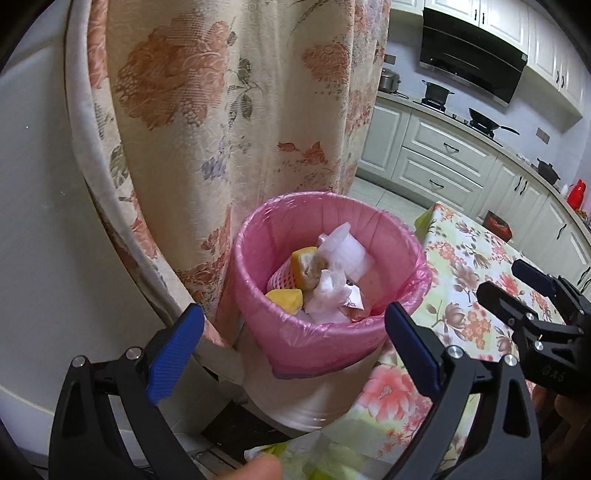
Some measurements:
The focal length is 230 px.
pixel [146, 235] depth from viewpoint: 14.1 centimeters
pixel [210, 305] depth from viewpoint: 24.1 centimeters
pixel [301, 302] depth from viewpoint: 31.6 centimeters
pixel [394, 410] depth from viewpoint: 19.0 centimeters
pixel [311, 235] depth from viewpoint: 38.9 centimeters
